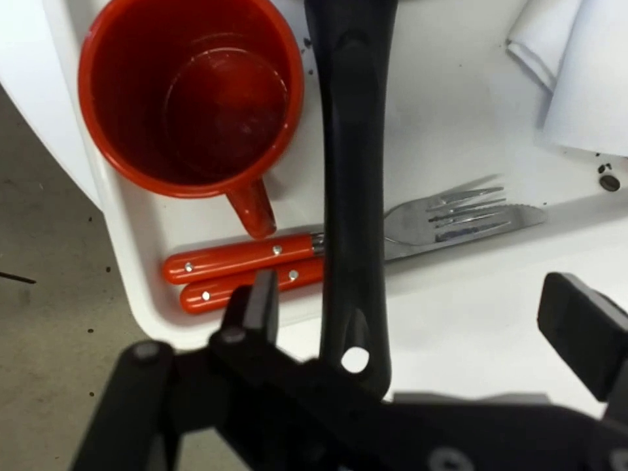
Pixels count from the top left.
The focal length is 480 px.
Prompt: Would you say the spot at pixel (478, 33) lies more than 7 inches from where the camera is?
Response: Yes.

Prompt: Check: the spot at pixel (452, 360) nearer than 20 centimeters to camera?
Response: No.

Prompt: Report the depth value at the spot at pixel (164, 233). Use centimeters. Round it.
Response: 28 centimeters from the camera.

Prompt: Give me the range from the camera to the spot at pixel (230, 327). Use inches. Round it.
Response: I'd say 5 inches.

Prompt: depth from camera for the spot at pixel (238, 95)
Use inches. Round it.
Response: 11 inches or so.

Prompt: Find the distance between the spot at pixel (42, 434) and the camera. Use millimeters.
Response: Its depth is about 1101 millimeters.

